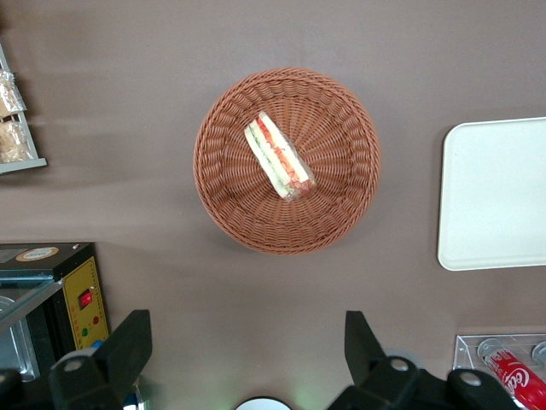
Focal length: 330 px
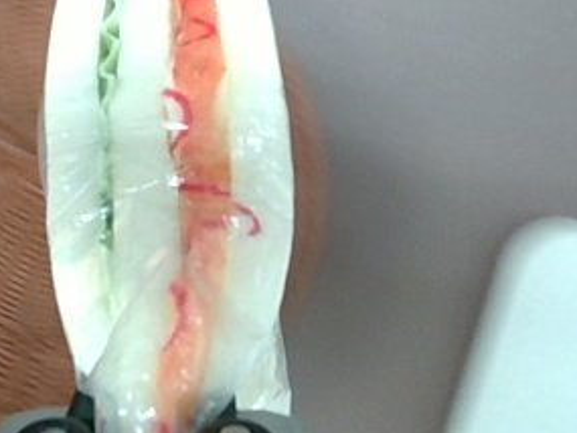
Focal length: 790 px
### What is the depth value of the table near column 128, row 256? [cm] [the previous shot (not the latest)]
approx. 62.7 centimeters

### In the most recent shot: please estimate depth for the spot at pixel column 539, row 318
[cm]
approx. 48.8 centimeters

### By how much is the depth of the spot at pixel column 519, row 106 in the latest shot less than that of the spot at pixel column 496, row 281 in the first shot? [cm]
16.8 centimeters

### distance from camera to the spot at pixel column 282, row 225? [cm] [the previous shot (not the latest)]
approx. 58.7 centimeters

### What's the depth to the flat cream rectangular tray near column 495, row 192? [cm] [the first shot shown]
approx. 57.9 centimeters

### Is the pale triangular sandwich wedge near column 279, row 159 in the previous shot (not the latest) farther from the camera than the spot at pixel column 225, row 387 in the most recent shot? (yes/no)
yes

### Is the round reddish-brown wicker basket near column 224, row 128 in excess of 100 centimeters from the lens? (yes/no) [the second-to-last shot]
no

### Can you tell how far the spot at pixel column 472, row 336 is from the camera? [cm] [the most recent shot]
approx. 49.3 centimeters

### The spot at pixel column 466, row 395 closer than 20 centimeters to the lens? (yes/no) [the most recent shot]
no

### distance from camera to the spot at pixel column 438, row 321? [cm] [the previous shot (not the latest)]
approx. 65.1 centimeters

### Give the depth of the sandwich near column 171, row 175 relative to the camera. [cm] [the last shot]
approx. 14.2 centimeters

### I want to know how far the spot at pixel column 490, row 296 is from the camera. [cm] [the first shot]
approx. 63.4 centimeters

